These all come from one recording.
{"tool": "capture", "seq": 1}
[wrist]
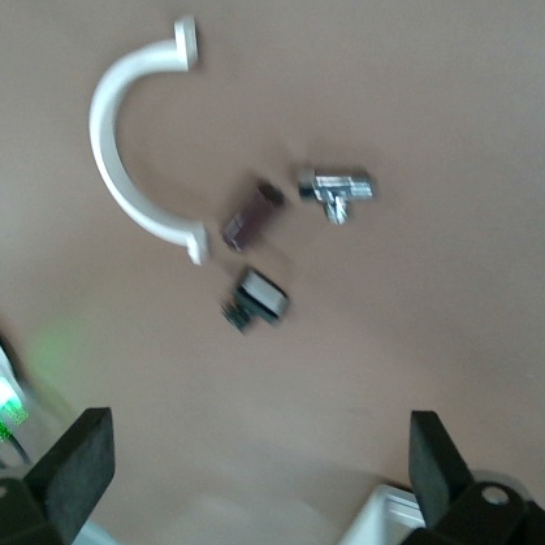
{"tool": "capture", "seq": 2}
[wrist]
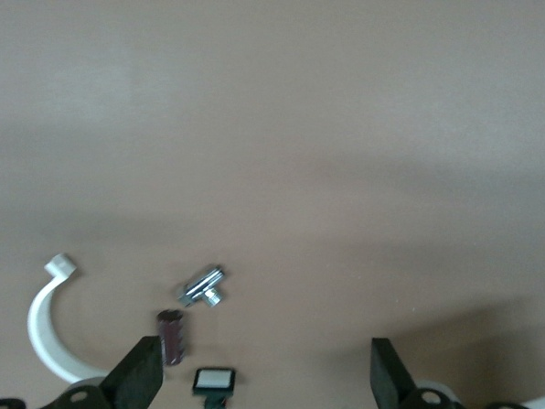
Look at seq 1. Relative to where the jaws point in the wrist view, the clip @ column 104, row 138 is 132 millimetres up.
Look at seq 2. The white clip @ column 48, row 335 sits 391 millimetres from the gripper's fingertips.
